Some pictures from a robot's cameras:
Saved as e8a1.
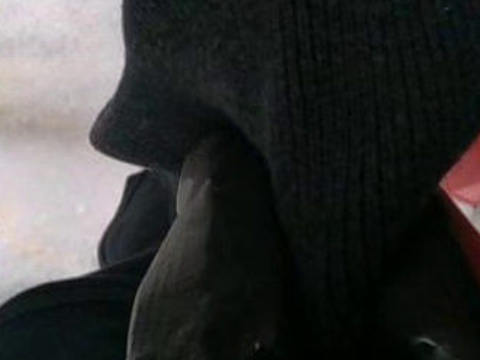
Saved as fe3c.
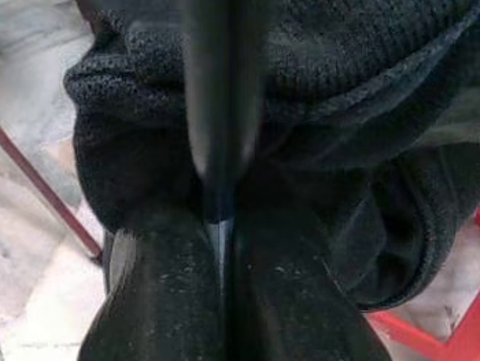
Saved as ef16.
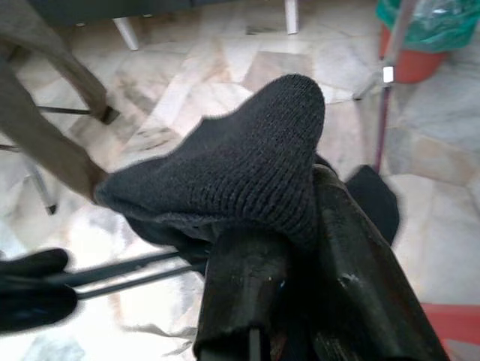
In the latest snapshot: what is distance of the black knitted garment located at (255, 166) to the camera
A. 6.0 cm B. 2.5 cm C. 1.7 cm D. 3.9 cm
A
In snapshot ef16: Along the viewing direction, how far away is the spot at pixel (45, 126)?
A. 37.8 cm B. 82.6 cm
B
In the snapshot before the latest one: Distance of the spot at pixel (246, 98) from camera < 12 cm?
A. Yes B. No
A
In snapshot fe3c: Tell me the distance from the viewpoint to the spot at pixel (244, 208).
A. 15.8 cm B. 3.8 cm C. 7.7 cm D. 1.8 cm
C
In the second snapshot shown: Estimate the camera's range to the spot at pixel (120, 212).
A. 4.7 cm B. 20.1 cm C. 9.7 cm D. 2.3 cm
C
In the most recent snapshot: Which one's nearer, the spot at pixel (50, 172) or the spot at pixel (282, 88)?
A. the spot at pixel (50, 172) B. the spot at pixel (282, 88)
B
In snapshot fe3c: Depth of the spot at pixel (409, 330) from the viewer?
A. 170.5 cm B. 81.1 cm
B
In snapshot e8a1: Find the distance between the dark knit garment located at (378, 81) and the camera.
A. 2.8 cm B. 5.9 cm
B
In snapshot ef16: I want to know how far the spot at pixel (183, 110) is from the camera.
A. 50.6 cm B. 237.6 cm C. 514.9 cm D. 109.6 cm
D
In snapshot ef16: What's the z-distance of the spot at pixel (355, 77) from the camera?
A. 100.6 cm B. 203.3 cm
A
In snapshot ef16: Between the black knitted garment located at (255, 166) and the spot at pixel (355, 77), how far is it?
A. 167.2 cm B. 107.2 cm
B
